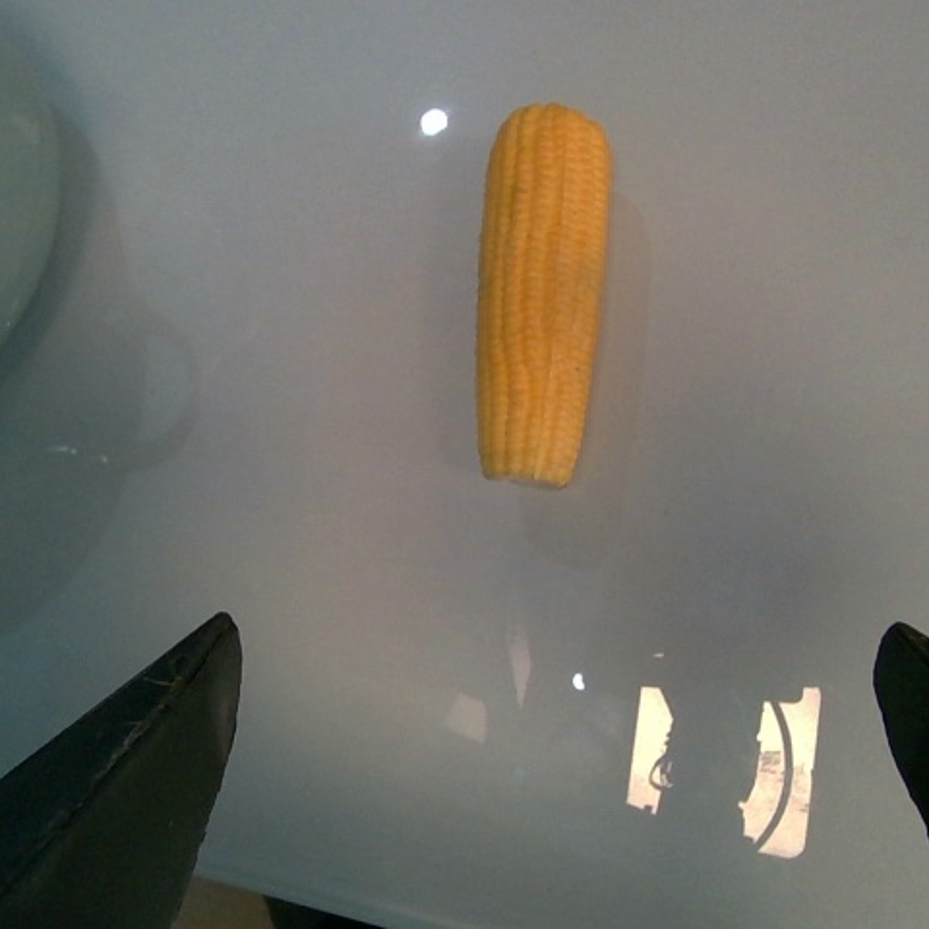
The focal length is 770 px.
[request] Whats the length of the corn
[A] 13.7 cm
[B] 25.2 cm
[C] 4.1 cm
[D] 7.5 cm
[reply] A
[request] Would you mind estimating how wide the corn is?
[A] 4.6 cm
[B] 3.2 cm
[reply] A
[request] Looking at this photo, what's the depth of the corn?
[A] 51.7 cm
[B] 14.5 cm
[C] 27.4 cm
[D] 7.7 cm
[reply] C
